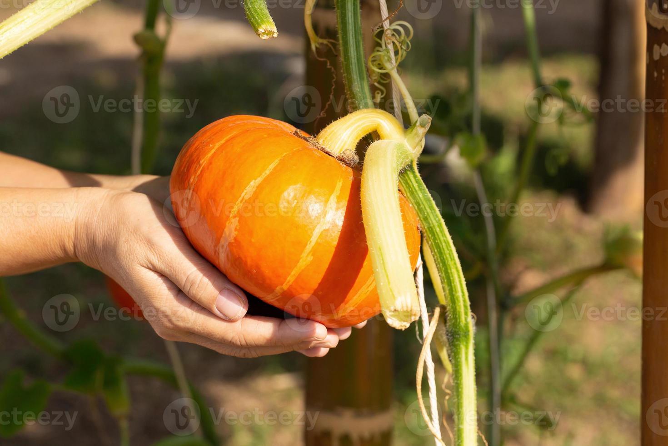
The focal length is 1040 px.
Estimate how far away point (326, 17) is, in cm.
79.0
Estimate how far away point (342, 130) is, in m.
0.642
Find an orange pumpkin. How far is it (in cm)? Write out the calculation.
Pixel: (280, 218)
Edges: (190, 139), (378, 304)
Apparent span = √((378 - 190)² + (304 - 139)²) = 250 px
Real span ≈ 15.1 cm
Distance = focal length · real span / apparent span = 1040 · 15.1 / 250 = 62.8 cm
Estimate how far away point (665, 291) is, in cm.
66.6
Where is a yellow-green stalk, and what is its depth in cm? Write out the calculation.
Pixel: (382, 202)
Edges: (368, 110), (402, 329)
Apparent span = √((402 - 368)² + (329 - 110)²) = 222 px
Real span ≈ 12.2 cm
Distance = focal length · real span / apparent span = 1040 · 12.2 / 222 = 57.2 cm
